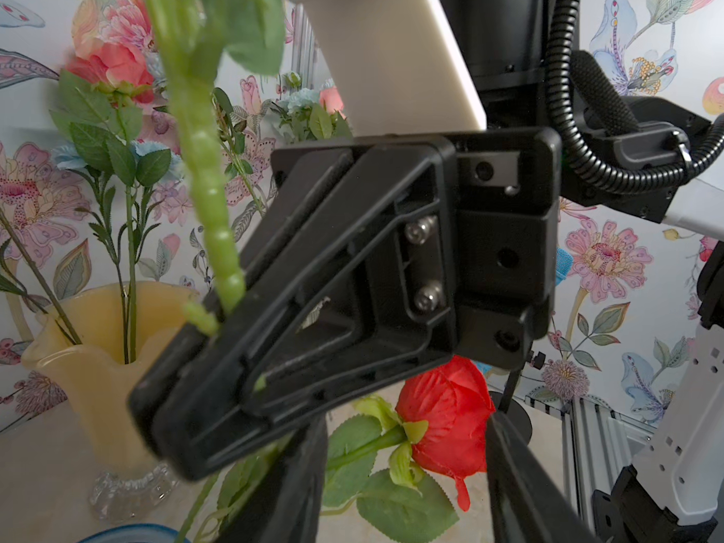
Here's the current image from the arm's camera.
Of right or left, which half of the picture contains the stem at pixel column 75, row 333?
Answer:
left
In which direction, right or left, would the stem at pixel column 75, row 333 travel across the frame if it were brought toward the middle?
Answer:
right
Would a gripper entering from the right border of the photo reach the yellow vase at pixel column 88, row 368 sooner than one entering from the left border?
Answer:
no
